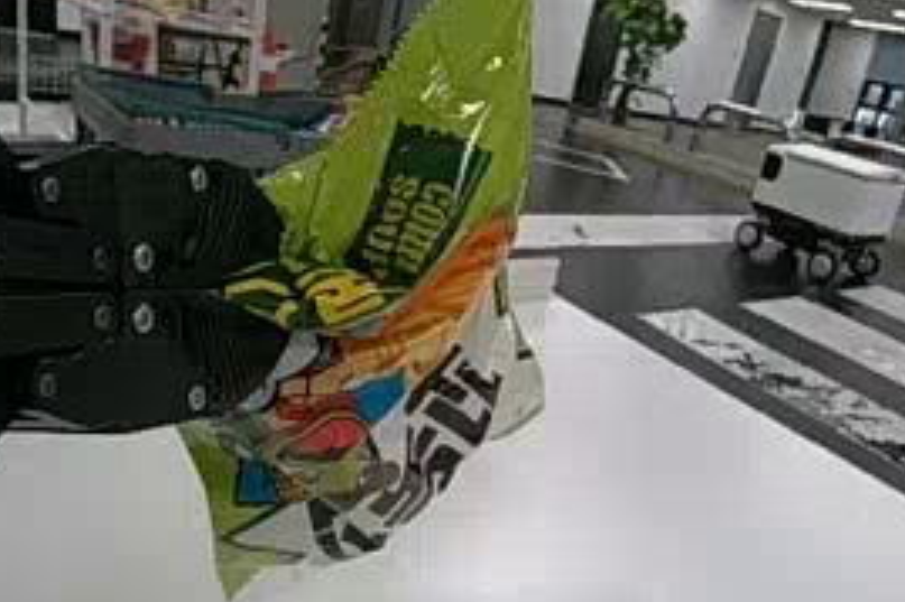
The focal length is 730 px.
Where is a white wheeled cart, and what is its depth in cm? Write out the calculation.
Pixel: (829, 196)
Edges: (756, 189), (886, 236)
Apparent size = √((886 - 756)² + (236 - 189)²) = 138 px
Actual size ≈ 78.3 cm
Distance from the camera = focal length × actual size / apparent size = 730 × 78.3 / 138 = 414.2 cm
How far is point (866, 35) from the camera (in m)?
11.508
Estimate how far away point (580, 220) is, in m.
4.564
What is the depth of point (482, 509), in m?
0.439
